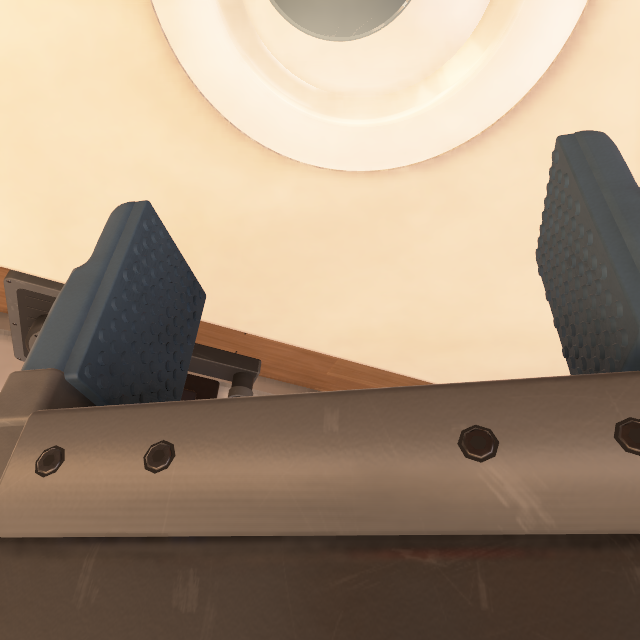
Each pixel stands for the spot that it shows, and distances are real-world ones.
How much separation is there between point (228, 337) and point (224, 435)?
7.064 ft

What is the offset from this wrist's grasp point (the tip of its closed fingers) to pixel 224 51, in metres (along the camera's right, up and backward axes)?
(-0.070, 0.151, -0.194)

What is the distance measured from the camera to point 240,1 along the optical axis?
310mm

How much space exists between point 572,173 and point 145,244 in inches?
3.74

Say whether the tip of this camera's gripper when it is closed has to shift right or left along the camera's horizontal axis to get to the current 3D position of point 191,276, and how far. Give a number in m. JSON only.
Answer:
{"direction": "left", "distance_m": 0.044}

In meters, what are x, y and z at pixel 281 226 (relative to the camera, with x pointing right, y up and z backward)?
(-0.036, 0.087, -0.460)

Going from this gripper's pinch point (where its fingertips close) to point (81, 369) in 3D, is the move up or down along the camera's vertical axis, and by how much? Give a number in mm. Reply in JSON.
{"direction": "down", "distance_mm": 33}

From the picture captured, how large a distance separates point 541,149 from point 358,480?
15.66 inches

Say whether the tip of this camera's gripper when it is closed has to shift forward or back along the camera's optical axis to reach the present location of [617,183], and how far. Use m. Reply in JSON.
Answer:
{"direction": "back", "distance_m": 0.038}

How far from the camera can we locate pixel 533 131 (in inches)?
14.81

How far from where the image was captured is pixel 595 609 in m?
0.05

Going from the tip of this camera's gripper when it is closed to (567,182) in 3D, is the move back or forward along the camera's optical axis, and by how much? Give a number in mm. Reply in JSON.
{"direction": "back", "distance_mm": 29}

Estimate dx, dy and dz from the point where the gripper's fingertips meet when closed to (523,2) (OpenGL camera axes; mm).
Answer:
(113, 165, -165)

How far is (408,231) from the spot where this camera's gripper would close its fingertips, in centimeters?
34.3

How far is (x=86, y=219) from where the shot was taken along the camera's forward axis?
0.46 m

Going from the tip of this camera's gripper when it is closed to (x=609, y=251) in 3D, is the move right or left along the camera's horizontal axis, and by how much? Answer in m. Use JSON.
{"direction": "right", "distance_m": 0.041}

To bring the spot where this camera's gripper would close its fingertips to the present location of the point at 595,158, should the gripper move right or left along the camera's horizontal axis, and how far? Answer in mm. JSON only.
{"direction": "right", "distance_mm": 46}

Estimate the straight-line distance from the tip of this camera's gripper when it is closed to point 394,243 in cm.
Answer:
35.1

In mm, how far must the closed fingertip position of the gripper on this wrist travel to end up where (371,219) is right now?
330

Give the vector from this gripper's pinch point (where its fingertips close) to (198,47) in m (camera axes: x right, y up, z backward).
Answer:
(-0.086, 0.152, -0.191)
